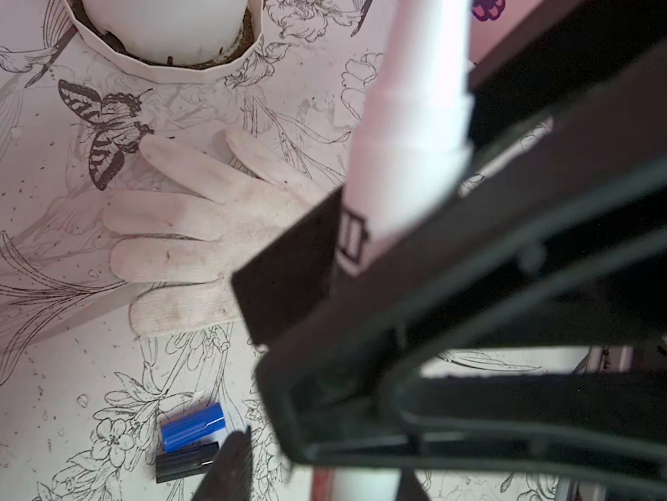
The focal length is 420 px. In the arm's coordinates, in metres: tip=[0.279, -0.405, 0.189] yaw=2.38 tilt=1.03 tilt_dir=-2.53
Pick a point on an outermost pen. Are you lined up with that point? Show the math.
Outermost pen: pixel (408, 154)
Where the gripper would land if it went straight down: (214, 472)
Error right in the image: about -0.011 m (as if seen from straight overhead; perspective puts the point's pixel right of the landing spot)
Error up in the image: about 0.026 m
Image right, in the arm's axes = (cos(yaw), sin(yaw)) = (cos(2.38), sin(2.38)) = (-0.724, 0.690)
Image up, in the arm's axes = (-sin(yaw), cos(yaw)) = (-0.690, -0.724)
Move = error right * image right + error up * image up = -0.011 * (-0.724, 0.690) + 0.026 * (-0.690, -0.724) = (-0.010, -0.026) m
Goal = tip + move = (0.279, -0.405) + (-0.010, -0.026) = (0.269, -0.431) m
Distance to move = sqrt((-0.010)^2 + (-0.026)^2) = 0.028 m
Lined up (within 0.02 m)? 0.028 >= 0.02, so no
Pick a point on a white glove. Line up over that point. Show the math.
White glove: pixel (242, 208)
Where the gripper would land if it went straight down: (214, 472)
Error right in the image: about 0.000 m
Error up in the image: about 0.158 m
Image right, in the arm's axes = (cos(yaw), sin(yaw)) = (cos(2.38), sin(2.38)) = (-0.724, 0.690)
Image up, in the arm's axes = (-sin(yaw), cos(yaw)) = (-0.690, -0.724)
Move = error right * image right + error up * image up = 0.000 * (-0.724, 0.690) + 0.158 * (-0.690, -0.724) = (-0.109, -0.114) m
Goal = tip + move = (0.279, -0.405) + (-0.109, -0.114) = (0.170, -0.519) m
Distance to move = sqrt((-0.109)^2 + (-0.114)^2) = 0.158 m
Lined up before the move (within 0.02 m)? 0.158 >= 0.02, so no
